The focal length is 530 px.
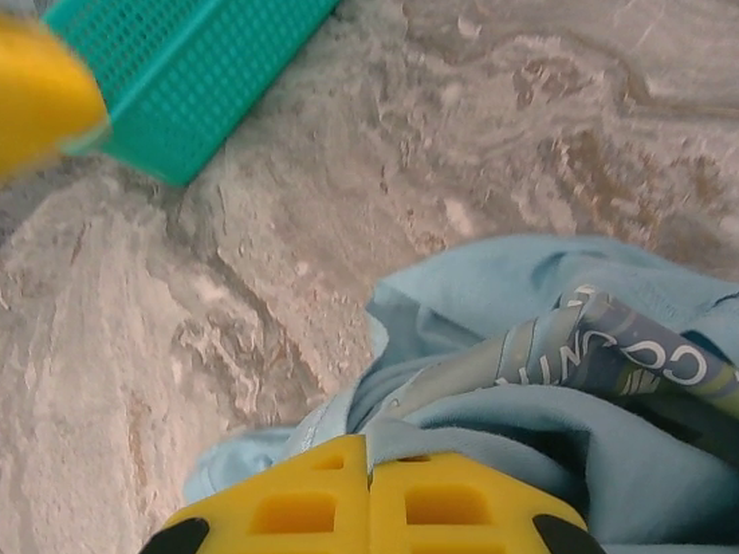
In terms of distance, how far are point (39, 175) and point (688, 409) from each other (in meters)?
0.664

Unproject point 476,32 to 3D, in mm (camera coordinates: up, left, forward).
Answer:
(193, -85, 406)

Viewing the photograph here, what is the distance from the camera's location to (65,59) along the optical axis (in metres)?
0.137

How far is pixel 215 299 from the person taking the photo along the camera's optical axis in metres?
0.387

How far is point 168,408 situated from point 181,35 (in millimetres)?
266

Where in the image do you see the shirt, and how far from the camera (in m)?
[562,448], 0.118 m

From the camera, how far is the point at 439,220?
34.0cm

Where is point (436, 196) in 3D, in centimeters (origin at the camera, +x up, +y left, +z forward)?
(5.4, -4.5, 35.0)

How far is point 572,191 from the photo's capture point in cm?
31.1

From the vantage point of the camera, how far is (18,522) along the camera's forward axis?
1.203 feet

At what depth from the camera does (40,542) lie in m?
0.351

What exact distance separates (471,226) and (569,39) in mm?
161

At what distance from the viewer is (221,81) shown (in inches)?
16.84

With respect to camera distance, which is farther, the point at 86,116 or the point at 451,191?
the point at 451,191

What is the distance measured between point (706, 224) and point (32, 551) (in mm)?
459

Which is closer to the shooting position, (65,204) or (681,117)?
(681,117)

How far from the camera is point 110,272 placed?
17.83 inches

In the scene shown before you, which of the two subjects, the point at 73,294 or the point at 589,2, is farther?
the point at 73,294
